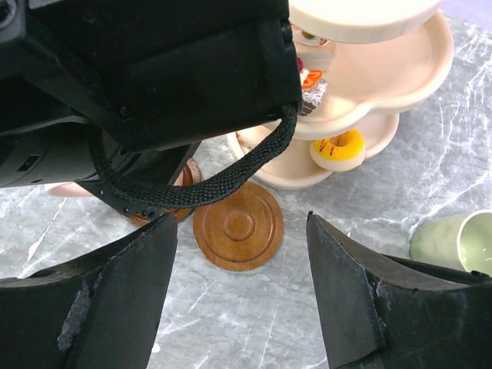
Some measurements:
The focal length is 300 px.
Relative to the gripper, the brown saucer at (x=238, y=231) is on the left.
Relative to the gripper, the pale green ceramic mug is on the right.
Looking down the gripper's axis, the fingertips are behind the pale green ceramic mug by 7.2 centimeters.
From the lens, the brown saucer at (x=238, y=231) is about 36.6 centimeters away.
